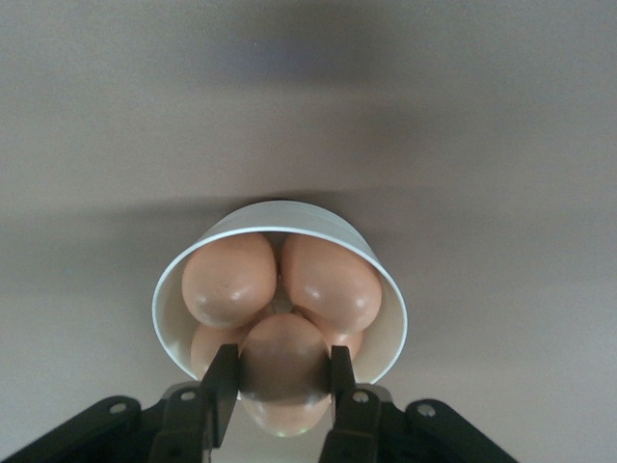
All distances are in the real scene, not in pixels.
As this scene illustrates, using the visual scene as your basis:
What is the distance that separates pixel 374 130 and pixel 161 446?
0.466ft

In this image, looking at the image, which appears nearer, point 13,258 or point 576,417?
point 13,258

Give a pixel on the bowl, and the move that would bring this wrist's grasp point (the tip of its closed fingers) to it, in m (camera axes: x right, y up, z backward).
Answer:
(390, 289), offset (0.048, 0.034, -0.008)

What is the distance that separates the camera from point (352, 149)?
174 millimetres

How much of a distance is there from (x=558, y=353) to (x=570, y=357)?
0.010m

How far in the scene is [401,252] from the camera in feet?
0.673

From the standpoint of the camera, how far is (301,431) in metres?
0.151

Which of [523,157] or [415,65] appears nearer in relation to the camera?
[415,65]

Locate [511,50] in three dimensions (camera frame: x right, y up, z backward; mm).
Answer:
(82, 74, -150)

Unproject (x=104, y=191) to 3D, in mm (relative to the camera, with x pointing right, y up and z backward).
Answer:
(-105, 21, -188)

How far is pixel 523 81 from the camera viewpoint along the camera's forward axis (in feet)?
0.514

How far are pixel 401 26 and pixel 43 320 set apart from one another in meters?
0.268

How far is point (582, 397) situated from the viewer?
0.273 m

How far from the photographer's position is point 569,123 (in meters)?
0.166

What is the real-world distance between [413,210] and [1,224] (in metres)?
0.220

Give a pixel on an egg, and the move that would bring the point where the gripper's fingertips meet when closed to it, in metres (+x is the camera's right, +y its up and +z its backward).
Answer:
[283,371], offset (0.001, 0.008, 0.024)

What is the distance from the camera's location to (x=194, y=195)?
0.617ft

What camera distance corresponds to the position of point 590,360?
25.1 centimetres

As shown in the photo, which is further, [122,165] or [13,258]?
[13,258]
